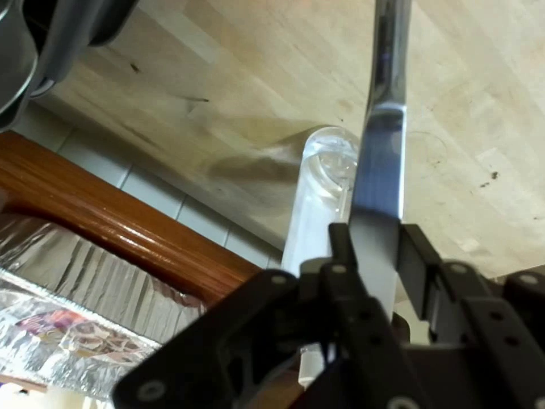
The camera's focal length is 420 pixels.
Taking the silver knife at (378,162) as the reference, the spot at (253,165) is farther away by 31.0 cm.
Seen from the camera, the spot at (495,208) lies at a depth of 44.3 cm.
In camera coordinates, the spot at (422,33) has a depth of 31.0 cm.
